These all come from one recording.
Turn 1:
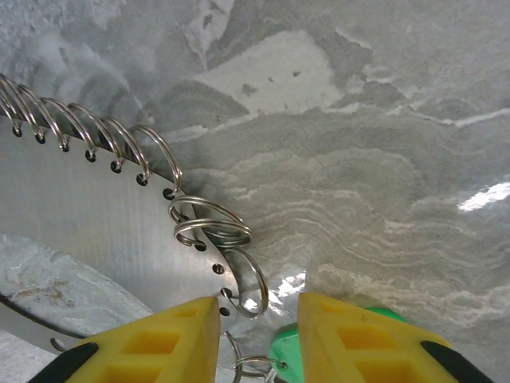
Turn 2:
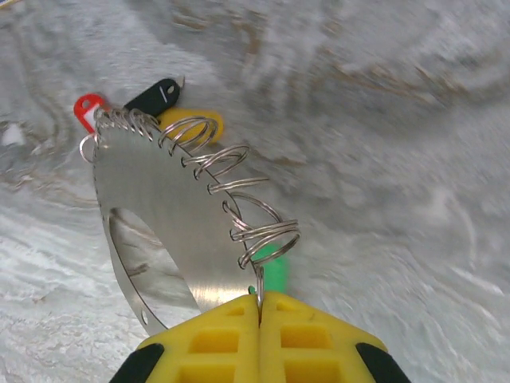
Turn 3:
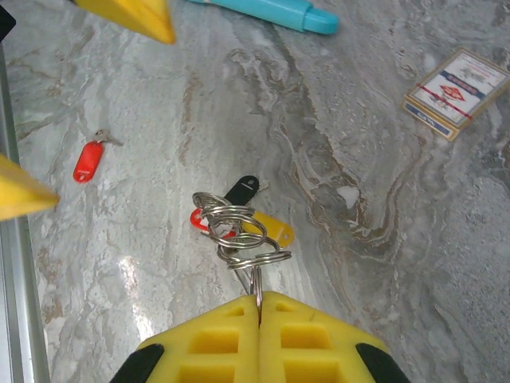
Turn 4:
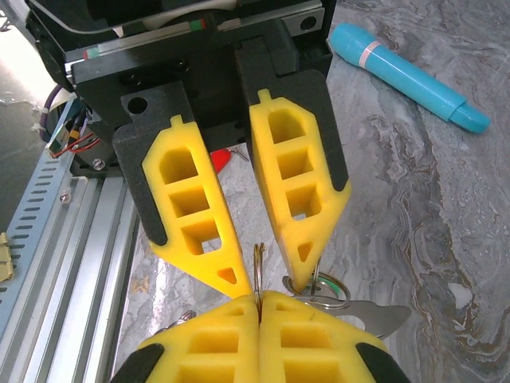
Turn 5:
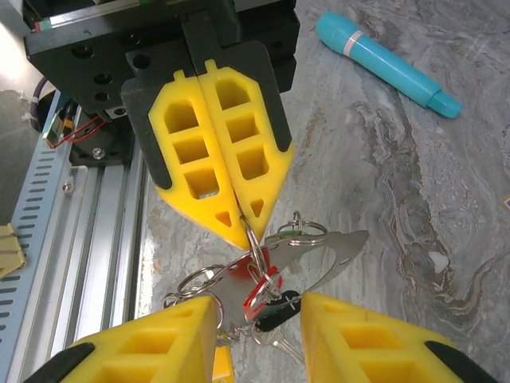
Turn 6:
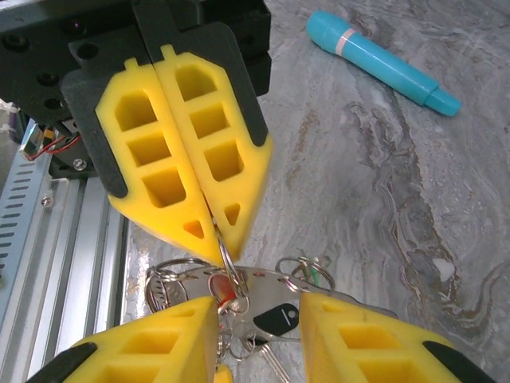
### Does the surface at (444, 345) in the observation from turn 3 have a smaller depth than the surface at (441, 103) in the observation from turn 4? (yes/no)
yes

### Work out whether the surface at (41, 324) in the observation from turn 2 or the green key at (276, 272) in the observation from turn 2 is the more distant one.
surface at (41, 324) in the observation from turn 2

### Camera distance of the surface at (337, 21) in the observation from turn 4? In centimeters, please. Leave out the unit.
52.2

